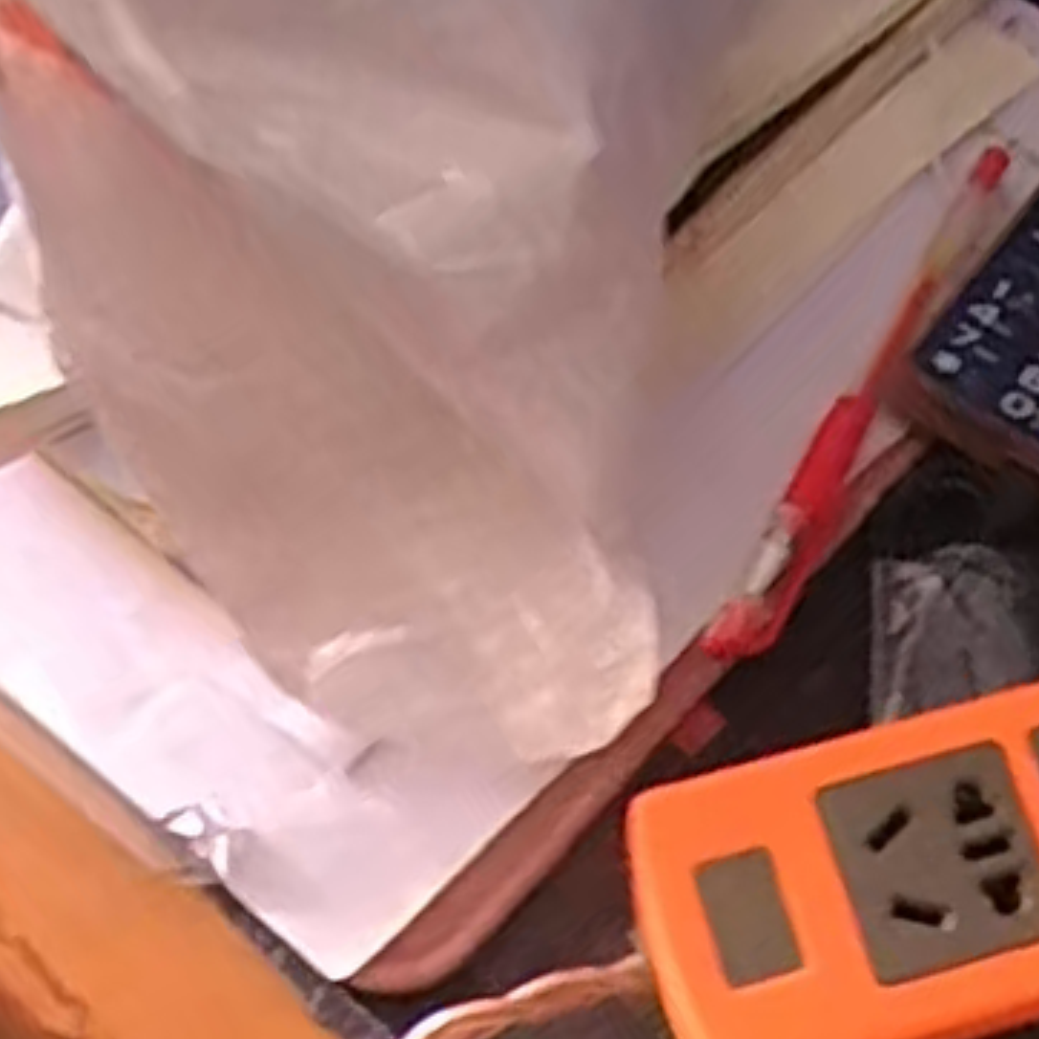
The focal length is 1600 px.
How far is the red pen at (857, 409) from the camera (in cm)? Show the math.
Edge pixels: (1008, 150), (726, 662)
True span across the view ≈ 12.7 cm
Span in the image = sqrt((1008 - 726)^2 + (662 - 150)^2) = 585 px
Depth = focal length * true span / span in the image = 1600 * 12.7 / 585 = 34.7 cm
